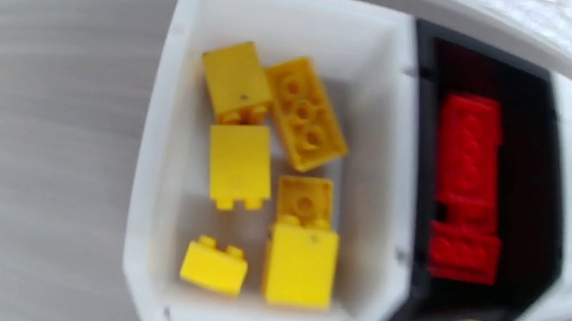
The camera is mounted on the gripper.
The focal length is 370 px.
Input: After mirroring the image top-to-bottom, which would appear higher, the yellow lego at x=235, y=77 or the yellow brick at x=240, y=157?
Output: The yellow brick.
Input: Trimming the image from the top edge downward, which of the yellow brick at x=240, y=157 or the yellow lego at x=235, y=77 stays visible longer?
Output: The yellow brick.
